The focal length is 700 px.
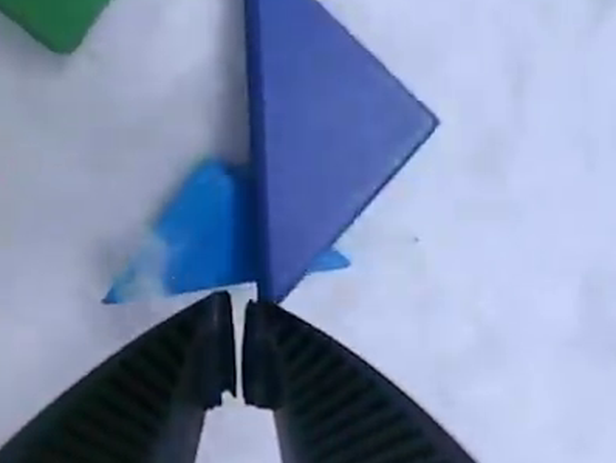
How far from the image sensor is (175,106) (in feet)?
0.439

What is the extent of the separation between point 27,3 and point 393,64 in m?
0.067

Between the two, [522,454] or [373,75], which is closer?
[373,75]

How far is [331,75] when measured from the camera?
0.125 meters

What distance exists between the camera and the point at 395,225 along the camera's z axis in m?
0.139

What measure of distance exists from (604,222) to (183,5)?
9.1 centimetres

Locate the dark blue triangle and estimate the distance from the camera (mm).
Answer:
[324, 118], 126 mm

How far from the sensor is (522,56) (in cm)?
13.3

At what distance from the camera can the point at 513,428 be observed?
5.78 inches

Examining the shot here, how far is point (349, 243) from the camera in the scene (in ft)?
0.457

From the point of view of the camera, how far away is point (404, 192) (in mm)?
138

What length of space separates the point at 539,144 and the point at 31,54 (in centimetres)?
9.9

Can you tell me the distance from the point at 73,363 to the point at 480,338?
0.274ft

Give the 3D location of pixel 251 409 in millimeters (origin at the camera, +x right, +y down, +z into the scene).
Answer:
(-12, 37, 146)

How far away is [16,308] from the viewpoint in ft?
0.462

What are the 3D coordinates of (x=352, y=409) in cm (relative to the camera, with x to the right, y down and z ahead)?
(0.6, 2.6, 10.2)

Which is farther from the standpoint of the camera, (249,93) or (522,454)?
(522,454)
